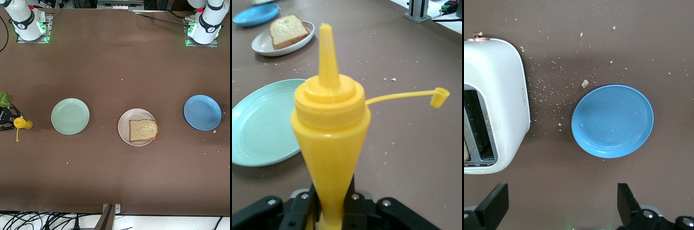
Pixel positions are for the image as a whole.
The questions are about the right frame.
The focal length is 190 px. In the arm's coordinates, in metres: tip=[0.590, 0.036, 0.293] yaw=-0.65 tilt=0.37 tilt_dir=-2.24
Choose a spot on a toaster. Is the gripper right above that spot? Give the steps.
Toaster: pixel (492, 77)
Where the gripper would land: (571, 86)
Offset right in the picture ~ -0.109 m
Offset up in the picture ~ 0.063 m
Picture right, in the arm's axes = (cos(yaw), sin(yaw)) = (cos(-0.65), sin(-0.65)) = (0.796, -0.605)
Picture up, in the arm's axes = (-sin(yaw), cos(yaw)) = (0.605, 0.796)
Move = offset right * picture right + offset up * picture up = -0.109 * (0.796, -0.605) + 0.063 * (0.605, 0.796) = (-0.049, 0.116) m
New position = tip + move = (0.590, 0.036) + (-0.049, 0.116) = (0.541, 0.152) m
Distance to move = sqrt((-0.049)**2 + 0.116**2) = 0.126 m
Lined up (within 0.02 m)? 0.126 >= 0.02, so no
